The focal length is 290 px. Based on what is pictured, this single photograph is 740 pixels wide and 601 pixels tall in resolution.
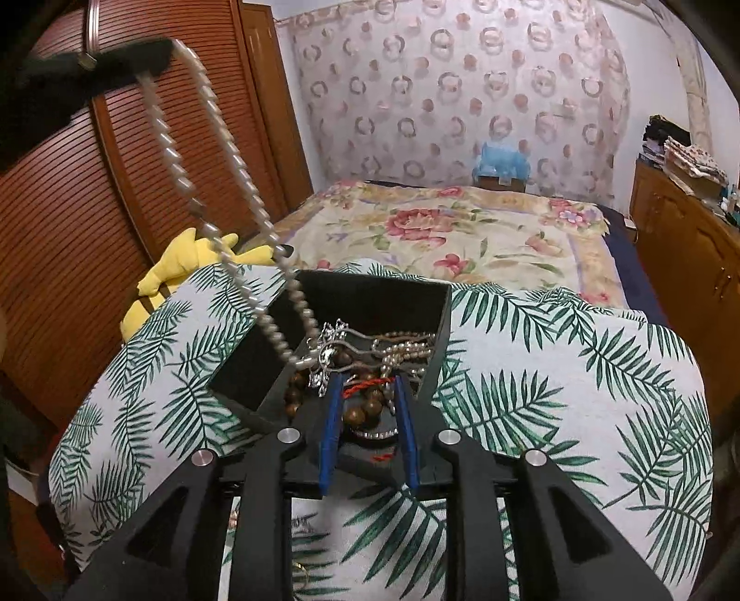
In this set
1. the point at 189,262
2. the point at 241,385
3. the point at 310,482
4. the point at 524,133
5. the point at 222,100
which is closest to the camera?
the point at 310,482

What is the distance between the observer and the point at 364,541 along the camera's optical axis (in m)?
0.127

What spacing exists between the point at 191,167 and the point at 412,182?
5.106ft

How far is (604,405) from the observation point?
0.486 feet

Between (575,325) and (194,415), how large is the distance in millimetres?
353

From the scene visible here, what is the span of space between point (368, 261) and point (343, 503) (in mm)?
649

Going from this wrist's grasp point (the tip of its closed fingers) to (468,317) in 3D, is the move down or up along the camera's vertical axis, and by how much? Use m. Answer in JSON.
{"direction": "up", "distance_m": 0.032}

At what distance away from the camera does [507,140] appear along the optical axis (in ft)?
4.756

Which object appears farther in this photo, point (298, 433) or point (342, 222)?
point (342, 222)

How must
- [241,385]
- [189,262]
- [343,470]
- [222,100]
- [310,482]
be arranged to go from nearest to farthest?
[310,482], [343,470], [241,385], [189,262], [222,100]

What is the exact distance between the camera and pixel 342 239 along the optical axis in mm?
1014

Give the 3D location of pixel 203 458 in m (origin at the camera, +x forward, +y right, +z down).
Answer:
(0.062, -0.046, 0.041)

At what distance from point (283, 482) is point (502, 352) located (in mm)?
194

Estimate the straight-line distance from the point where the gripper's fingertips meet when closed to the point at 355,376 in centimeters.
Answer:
6.9

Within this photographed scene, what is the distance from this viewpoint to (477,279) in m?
0.722

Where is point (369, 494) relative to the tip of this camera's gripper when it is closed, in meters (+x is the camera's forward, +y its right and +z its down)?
(0.020, -0.001, 0.076)

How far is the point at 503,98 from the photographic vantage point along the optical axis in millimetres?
1265

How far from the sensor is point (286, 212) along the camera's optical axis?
1329mm

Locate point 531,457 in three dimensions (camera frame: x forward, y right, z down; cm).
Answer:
(6.3, 4.6, 4.1)

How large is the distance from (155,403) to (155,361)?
0.230 feet

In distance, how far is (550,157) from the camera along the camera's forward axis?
1.361 m

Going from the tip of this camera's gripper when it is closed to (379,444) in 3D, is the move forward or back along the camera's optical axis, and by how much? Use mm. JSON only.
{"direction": "forward", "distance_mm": 42}

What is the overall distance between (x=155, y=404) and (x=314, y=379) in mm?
190

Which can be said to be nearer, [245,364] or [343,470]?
[343,470]

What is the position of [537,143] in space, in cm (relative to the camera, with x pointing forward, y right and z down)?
(135.0, 108.0, -108.2)

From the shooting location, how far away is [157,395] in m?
0.234

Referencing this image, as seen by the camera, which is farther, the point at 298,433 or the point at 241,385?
the point at 241,385
